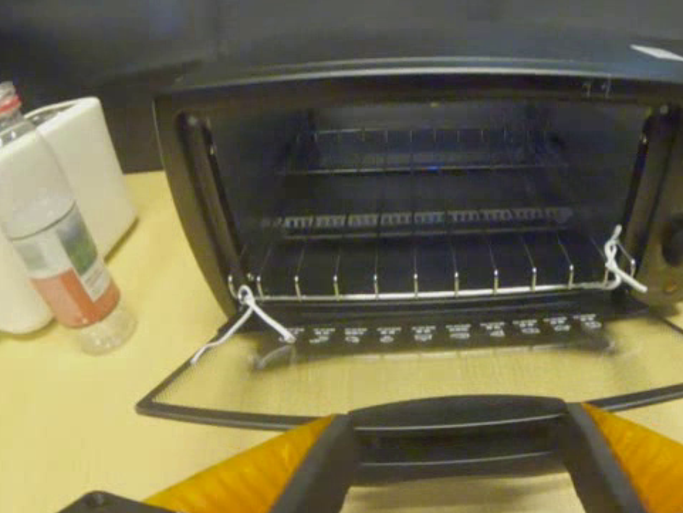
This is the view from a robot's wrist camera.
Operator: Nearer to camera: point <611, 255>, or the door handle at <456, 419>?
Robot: the door handle at <456, 419>
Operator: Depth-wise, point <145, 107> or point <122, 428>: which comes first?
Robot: point <122, 428>
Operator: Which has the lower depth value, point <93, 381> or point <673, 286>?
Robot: point <673, 286>
